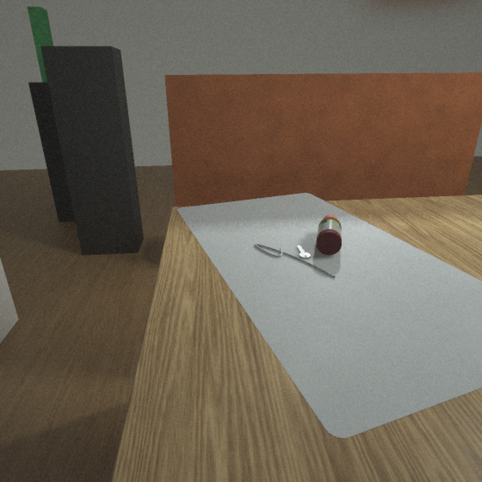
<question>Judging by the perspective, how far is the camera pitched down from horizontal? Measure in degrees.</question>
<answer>23 deg</answer>
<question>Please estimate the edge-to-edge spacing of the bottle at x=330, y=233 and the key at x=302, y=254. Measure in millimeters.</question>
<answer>16 millimeters</answer>
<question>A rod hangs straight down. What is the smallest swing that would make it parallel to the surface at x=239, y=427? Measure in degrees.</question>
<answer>90 deg</answer>
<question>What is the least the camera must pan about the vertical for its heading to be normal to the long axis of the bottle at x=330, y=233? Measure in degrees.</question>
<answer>76 deg</answer>
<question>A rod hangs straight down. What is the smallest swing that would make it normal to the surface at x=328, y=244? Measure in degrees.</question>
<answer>90 deg</answer>
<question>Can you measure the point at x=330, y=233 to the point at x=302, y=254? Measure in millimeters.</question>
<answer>58 millimeters</answer>
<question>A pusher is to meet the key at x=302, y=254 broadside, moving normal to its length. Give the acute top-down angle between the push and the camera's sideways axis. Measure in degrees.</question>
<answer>15 deg</answer>
